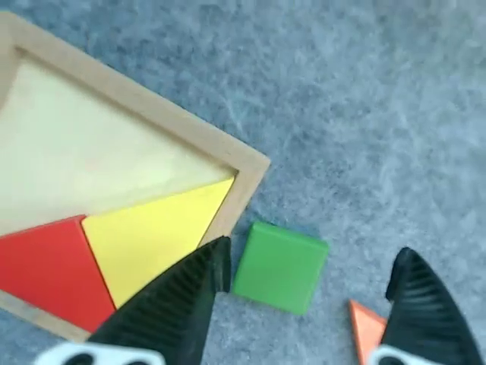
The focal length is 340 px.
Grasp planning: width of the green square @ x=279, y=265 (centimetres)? 3.6
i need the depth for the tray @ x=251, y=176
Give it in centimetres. 14.5
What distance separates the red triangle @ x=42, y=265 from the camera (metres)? 0.152
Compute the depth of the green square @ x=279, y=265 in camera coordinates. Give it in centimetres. 15.2
